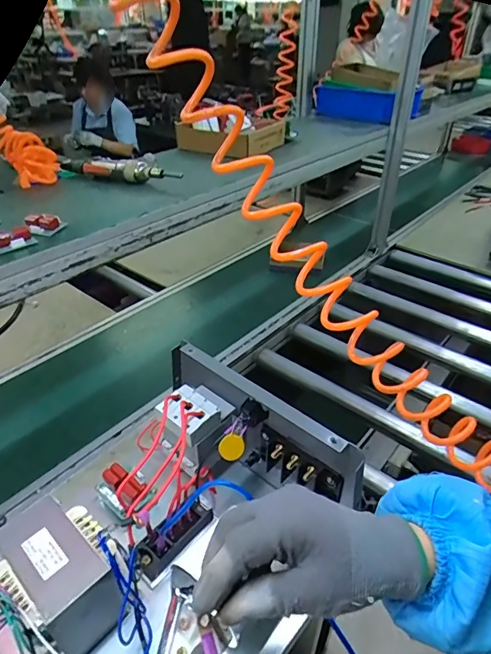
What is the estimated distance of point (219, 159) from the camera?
45.2 cm

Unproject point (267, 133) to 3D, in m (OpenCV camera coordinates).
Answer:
(0.051, -0.454, 1.020)

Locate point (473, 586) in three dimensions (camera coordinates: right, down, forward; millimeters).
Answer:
(136, 155, 260)

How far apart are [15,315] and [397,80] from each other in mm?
1288

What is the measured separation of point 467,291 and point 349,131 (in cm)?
59.7

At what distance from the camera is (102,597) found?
385 millimetres

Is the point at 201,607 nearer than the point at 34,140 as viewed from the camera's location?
Yes

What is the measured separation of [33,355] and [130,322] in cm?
23.7

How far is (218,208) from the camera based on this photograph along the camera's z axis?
2.851 feet

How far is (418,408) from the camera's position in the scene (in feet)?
3.299

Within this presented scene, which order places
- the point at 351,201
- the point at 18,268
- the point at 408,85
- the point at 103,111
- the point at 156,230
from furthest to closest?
the point at 103,111 → the point at 351,201 → the point at 408,85 → the point at 156,230 → the point at 18,268

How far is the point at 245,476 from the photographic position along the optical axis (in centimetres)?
50.0

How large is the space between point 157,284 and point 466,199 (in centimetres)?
112.1

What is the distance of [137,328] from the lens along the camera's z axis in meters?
1.126

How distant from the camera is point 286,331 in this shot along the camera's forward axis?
116.4 centimetres

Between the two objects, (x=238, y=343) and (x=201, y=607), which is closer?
(x=201, y=607)

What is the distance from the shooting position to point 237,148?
98.2 cm

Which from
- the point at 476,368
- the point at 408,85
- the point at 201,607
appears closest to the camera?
the point at 201,607

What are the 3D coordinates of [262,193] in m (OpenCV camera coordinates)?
(0.037, -0.280, 0.917)

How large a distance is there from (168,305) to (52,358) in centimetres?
33.3

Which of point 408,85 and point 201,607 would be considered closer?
point 201,607

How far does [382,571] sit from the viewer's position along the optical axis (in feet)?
0.871

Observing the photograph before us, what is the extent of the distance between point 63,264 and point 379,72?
3.696 ft
